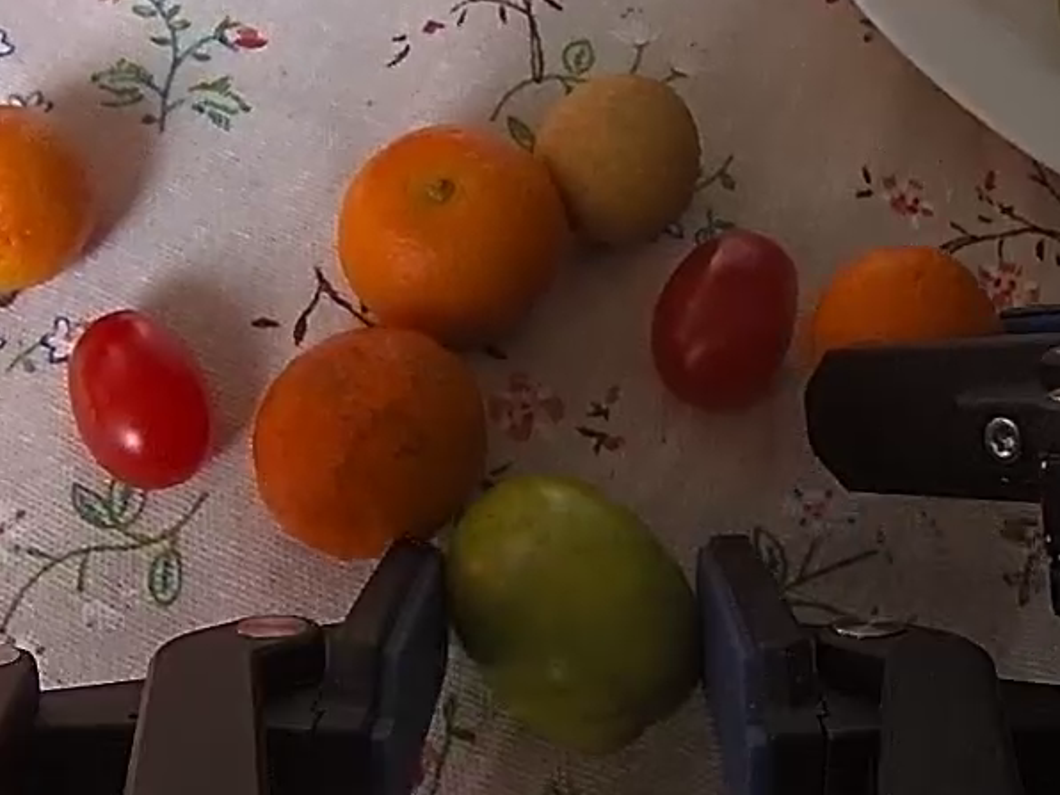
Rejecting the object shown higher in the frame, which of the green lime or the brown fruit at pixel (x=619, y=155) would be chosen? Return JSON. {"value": "the green lime"}
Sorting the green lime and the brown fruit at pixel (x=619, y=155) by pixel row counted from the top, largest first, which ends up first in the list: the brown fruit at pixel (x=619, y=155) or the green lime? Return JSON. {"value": "the green lime"}
